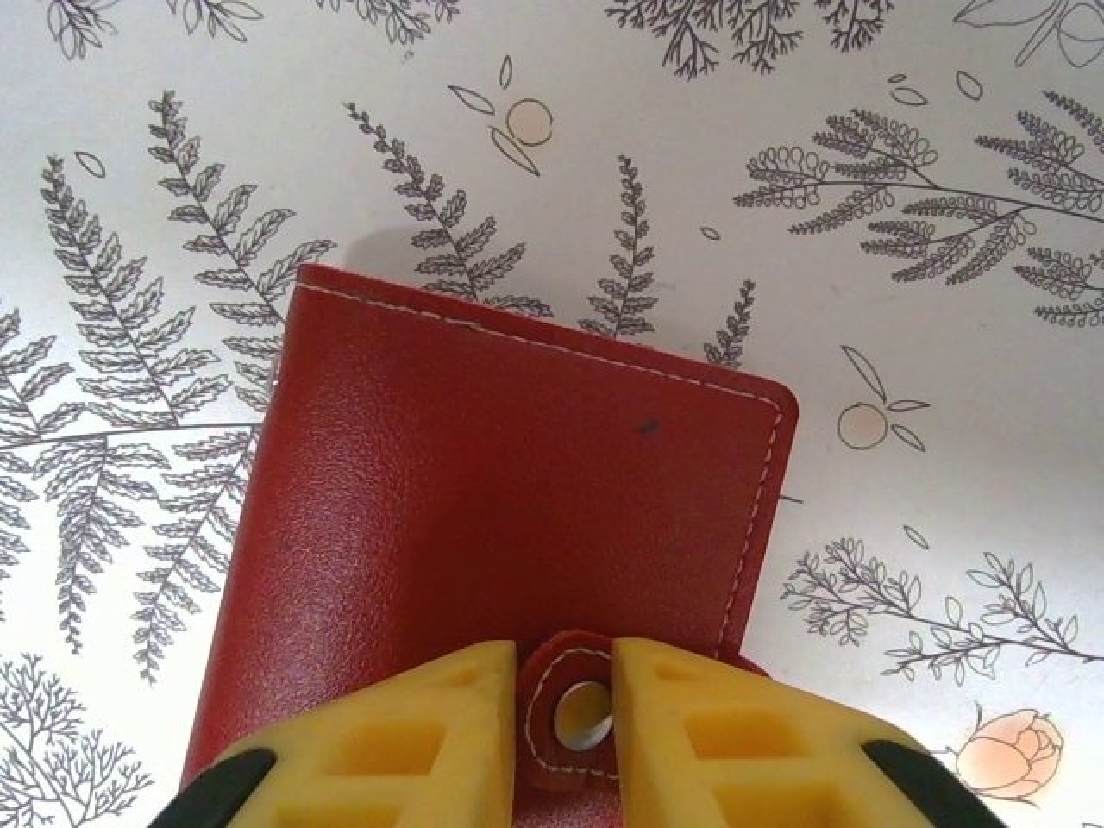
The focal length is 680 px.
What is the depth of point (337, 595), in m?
0.09
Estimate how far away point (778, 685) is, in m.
0.07
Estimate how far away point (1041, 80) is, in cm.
11.0
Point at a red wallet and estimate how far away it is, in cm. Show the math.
Pixel: (476, 473)
Opposite edges: (242, 520), (741, 636)
Span in the image = sqrt((741 - 242)^2 + (636 - 520)^2) = 512 px
Real span ≈ 6.8 cm
Distance from the camera = focal length * real span / span in the image = 680 * 6.8 / 512 = 9.0 cm
